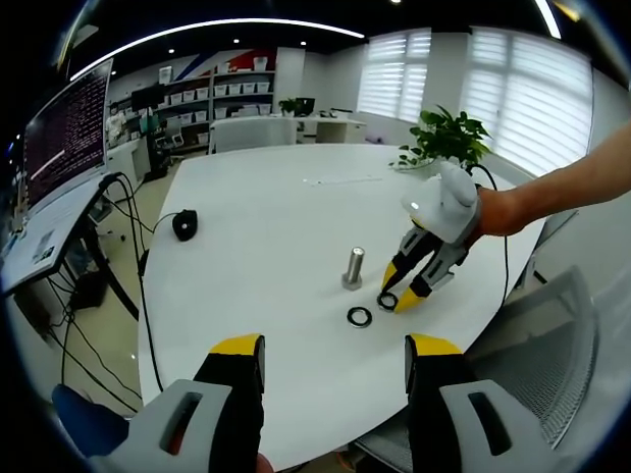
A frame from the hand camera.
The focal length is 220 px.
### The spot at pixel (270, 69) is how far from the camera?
Around 3363 millimetres.

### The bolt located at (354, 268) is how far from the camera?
Around 304 millimetres.

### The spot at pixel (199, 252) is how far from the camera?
Around 368 millimetres.

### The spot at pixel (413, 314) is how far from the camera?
Around 283 millimetres.

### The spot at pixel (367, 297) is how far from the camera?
Around 311 millimetres.

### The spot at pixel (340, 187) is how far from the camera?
Around 653 millimetres.

